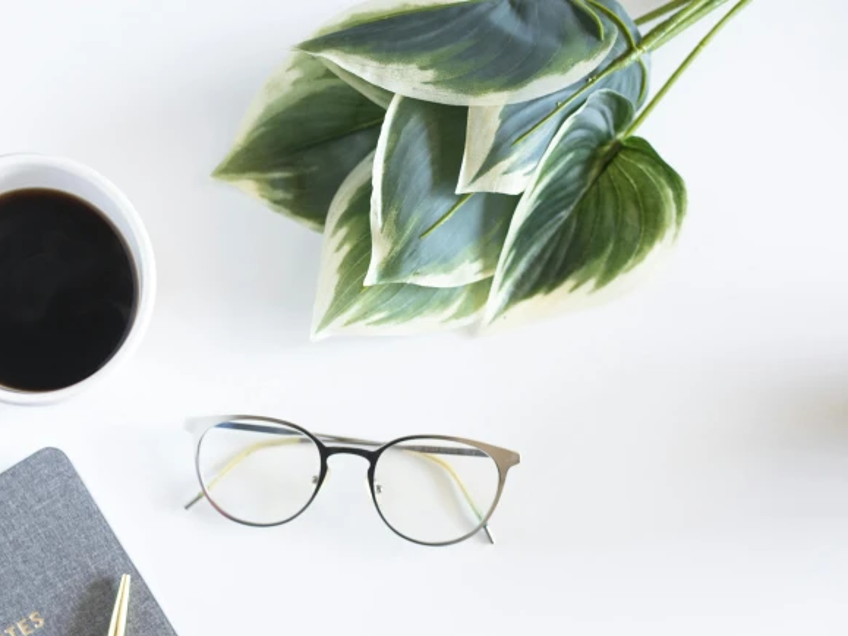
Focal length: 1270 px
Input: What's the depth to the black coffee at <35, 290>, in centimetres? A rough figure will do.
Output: Approximately 49 centimetres.
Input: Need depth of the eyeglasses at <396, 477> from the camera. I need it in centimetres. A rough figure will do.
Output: Maybe 54 centimetres.
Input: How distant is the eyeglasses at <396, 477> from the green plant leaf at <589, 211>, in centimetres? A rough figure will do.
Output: roughly 14 centimetres
